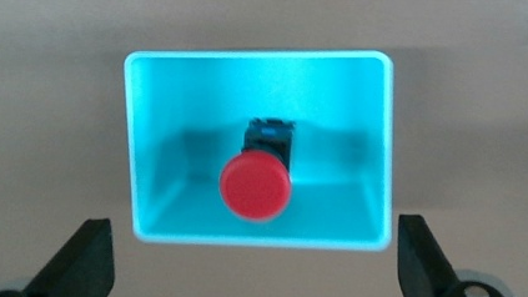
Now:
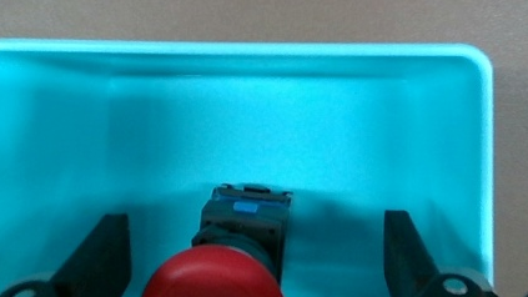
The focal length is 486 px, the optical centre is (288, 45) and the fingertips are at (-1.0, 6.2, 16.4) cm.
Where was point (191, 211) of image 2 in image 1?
[237, 134]
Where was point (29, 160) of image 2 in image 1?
[152, 111]
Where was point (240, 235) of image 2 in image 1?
[266, 145]
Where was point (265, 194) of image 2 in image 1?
[279, 123]
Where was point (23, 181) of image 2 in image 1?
[151, 121]
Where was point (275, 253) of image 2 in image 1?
[284, 155]
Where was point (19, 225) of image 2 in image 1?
[151, 145]
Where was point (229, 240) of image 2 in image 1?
[261, 148]
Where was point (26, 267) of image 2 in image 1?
[156, 167]
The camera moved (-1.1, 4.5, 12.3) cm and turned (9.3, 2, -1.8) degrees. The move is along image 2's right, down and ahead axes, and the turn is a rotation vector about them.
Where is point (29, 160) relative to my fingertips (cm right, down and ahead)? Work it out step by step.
Match in image 1: (152, 111)
Lens distortion: small
Corrected for the turn = (152, 111) rotated by (-9.3, -2, 1.8) degrees = (125, 190)
Shift in x = 125 − 29 = 96 px
Pixels from centre = 125 − 288 = -163 px
Depth = (focal length × move right − pixels from centre × move ahead) / shift = (486 × (-1.1) − (-163) × 12.3) / 96 = (-534.6 − (-2004.9)) / 96 = 1470.3 / 96 = 15.3 cm
Right of the camera = (x − centre x) × depth / focal length = (29 − 288) × 15.3 / 486 = -8.2 cm
Down from the camera = (y − centre y) × depth / focal length = (160 − 45) × 15.3 / 486 = 3.6 cm
From the fingertips = (right, down, depth) − fingertips = (-8.2, 3.6, 15.3) − (-1.0, 6.2, 16.4) = (-7.2, -2.6, -1.1) cm
Between the fingers? no
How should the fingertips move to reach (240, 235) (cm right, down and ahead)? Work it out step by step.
Match in image 1: (266, 145)
Lens distortion: small
Corrected for the turn = (266, 145) rotated by (-9.3, -2, 1.8) degrees = (243, 230)
Shift in y = 230 − 235 = -5 px, too small to triangulate
Depth by eye ≈ 14.9 cm
Right of the camera = (x − centre x) × depth / focal length = (240 − 288) × 14.9 / 486 = -1.5 cm
Down from the camera = (y − centre y) × depth / focal length = (235 − 45) × 14.9 / 486 = 5.8 cm
From the fingertips = (right, down, depth) − fingertips = (-1.5, 5.8, 14.9) − (-1.0, 6.2, 16.4) = (-0.5, -0.4, -1.5) cm
Between the fingers? yes
